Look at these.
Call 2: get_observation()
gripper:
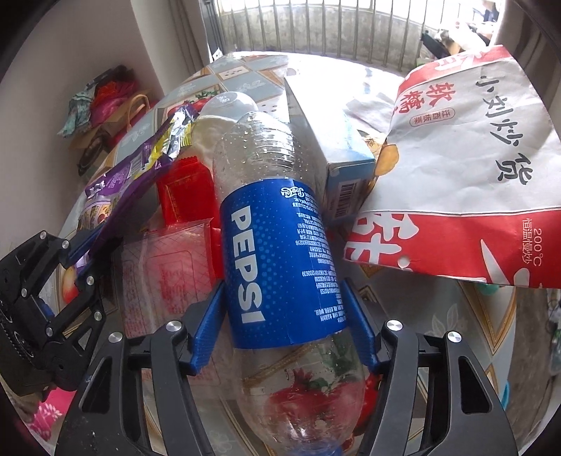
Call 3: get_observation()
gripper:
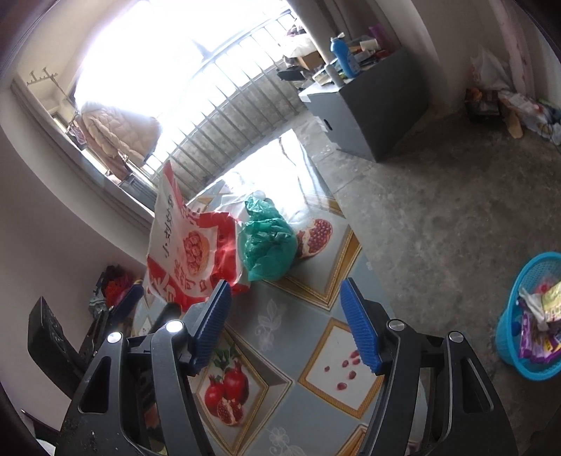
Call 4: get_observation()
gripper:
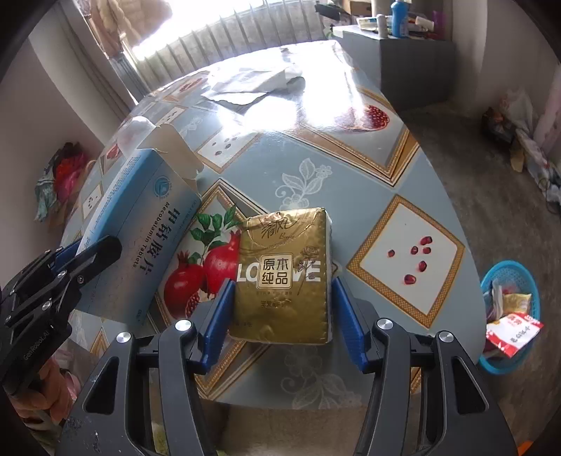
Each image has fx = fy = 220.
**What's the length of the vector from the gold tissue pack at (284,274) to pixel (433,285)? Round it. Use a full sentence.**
The real-world distance between the gold tissue pack at (284,274) and pixel (433,285) is approximately 9 centimeters.

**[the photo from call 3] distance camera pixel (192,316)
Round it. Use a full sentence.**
Pixel (192,316) appears at a camera distance of 8 centimeters.

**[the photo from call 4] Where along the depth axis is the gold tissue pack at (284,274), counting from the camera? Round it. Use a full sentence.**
The gold tissue pack at (284,274) has a depth from the camera of 11 centimeters.

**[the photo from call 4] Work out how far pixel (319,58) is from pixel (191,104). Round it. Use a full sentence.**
The Euclidean distance from pixel (319,58) to pixel (191,104) measures 24 centimeters.

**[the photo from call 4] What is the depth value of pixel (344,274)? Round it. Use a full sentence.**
Pixel (344,274) lies at roughly 13 centimeters from the camera.

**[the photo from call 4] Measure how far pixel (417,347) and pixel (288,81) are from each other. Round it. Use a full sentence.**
The estimated distance from pixel (288,81) to pixel (417,347) is 33 centimeters.

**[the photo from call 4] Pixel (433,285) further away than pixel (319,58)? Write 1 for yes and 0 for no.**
0

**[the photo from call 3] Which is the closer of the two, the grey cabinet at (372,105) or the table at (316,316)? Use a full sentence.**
Of the two, the grey cabinet at (372,105) and the table at (316,316), the one nearest the camera is the table.

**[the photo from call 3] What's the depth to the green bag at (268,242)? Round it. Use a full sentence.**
From the lens, the green bag at (268,242) is about 22 centimeters away.

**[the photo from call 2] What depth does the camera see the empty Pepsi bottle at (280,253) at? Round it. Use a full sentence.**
The distance between the lens and the empty Pepsi bottle at (280,253) is 9 centimeters.

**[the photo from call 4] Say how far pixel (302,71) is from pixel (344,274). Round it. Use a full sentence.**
The distance from pixel (302,71) to pixel (344,274) is 31 centimeters.

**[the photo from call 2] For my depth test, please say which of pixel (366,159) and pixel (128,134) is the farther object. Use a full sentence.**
Of pixel (366,159) and pixel (128,134), the camera is farther from pixel (128,134).

